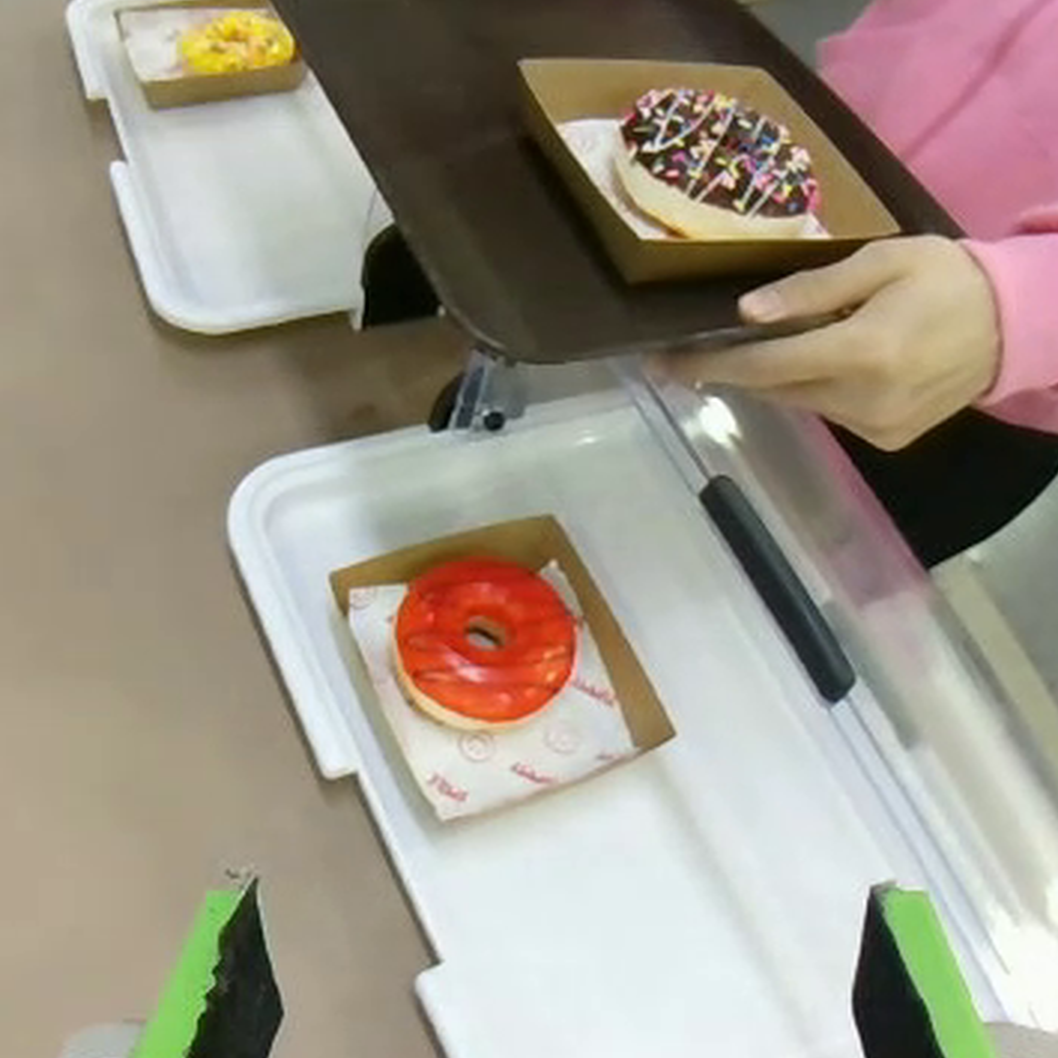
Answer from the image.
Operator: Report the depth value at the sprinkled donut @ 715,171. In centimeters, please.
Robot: 43.6
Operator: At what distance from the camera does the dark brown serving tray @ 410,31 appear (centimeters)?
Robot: 48.5
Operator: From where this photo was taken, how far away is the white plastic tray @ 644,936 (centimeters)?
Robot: 49.4
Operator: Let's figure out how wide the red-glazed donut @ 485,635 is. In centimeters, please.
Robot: 8.8
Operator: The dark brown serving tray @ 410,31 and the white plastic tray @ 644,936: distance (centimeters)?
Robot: 45.7
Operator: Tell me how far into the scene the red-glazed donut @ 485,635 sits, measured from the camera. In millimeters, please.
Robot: 531
